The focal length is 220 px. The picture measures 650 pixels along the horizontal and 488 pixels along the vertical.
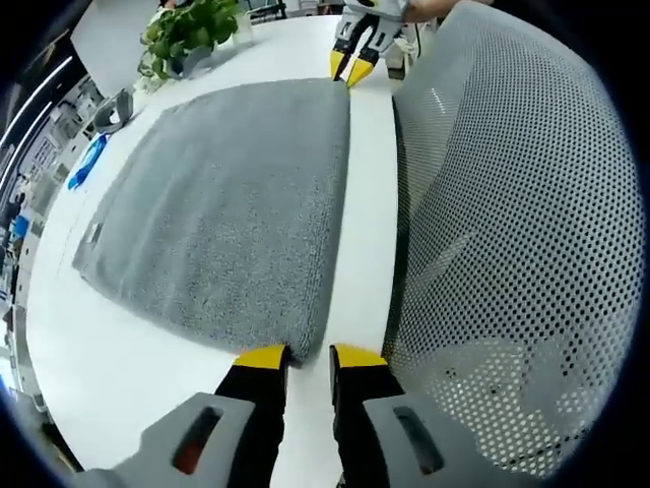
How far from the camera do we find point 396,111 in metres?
0.226

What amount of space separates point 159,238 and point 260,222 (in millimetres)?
108

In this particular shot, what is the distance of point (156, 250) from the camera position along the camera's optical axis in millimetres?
161

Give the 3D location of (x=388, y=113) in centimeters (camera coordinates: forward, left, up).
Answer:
(20.9, -8.5, 15.9)

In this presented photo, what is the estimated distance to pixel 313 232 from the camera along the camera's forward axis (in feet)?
0.508

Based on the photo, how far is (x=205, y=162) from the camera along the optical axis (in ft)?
0.652

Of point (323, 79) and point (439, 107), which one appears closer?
point (439, 107)

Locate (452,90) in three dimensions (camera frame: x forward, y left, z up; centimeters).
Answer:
(13.0, -12.7, 14.6)

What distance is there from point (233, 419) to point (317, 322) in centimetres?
9.1

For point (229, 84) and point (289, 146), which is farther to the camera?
point (229, 84)

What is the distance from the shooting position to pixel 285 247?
0.499ft

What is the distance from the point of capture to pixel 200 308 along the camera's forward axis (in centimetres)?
13.8

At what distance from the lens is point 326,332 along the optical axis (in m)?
0.127

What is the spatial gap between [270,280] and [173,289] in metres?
0.087

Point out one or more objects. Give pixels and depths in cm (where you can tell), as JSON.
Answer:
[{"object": "grey towel", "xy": [223, 203], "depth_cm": 17.2}, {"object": "potted plant", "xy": [188, 31]}, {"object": "white table", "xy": [112, 346]}]

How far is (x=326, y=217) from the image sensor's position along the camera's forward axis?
15.9cm

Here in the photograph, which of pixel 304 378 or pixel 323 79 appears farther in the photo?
pixel 323 79

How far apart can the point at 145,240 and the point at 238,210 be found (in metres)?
0.111
